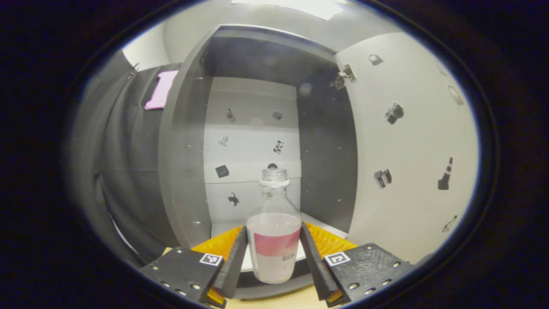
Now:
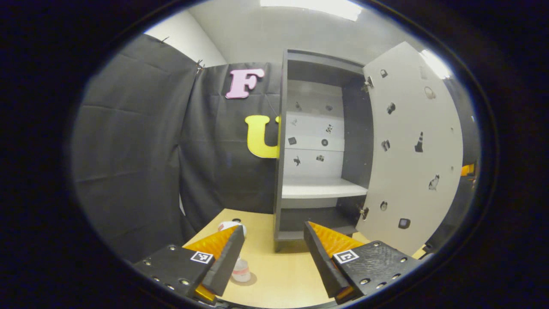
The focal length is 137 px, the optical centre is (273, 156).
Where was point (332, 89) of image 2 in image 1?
[282, 88]
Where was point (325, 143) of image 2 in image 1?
[273, 169]
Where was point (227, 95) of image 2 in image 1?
[147, 105]
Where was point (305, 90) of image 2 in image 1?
[242, 91]
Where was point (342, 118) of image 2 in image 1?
[297, 129]
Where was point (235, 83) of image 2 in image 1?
[159, 88]
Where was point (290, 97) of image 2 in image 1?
[217, 101]
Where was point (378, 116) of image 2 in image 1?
[366, 125]
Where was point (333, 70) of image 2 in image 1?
[288, 56]
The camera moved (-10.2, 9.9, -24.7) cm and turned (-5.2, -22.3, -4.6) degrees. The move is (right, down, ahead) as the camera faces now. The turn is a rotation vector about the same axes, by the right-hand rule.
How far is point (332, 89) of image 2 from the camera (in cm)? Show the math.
Match in image 1: (282, 88)
Lens distortion: too large to triangulate
Estimated depth ≈ 69.8 cm
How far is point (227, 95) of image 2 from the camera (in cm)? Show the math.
Match in image 1: (147, 105)
Lens distortion: too large to triangulate
Estimated depth ≈ 89.7 cm
